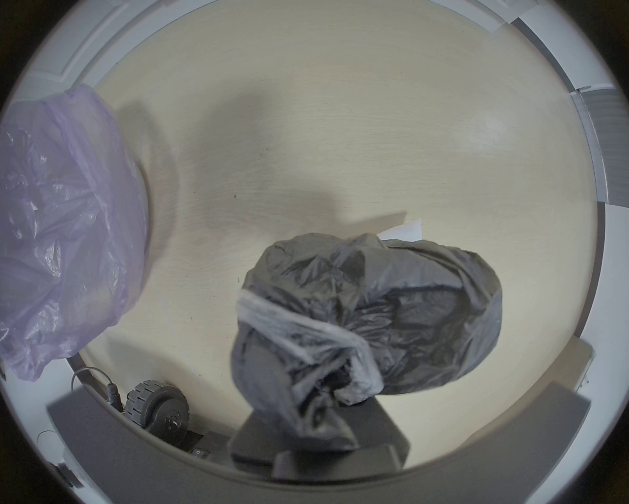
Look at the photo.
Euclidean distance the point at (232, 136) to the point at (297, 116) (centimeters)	7.7
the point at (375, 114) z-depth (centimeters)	15.3
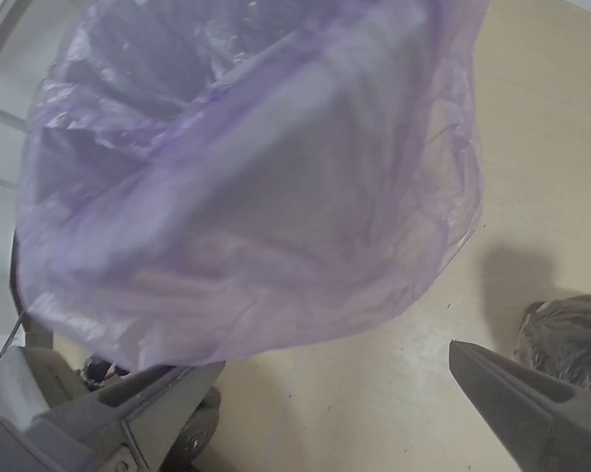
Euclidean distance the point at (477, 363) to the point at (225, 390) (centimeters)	34.0
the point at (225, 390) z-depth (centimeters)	30.9
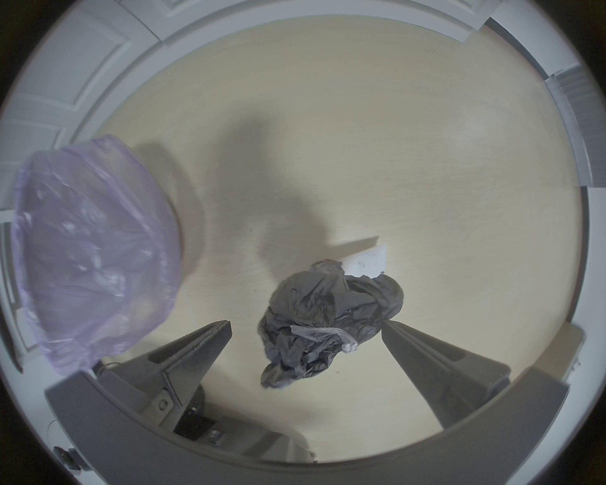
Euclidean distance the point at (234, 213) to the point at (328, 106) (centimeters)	21.9
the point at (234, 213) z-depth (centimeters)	23.3
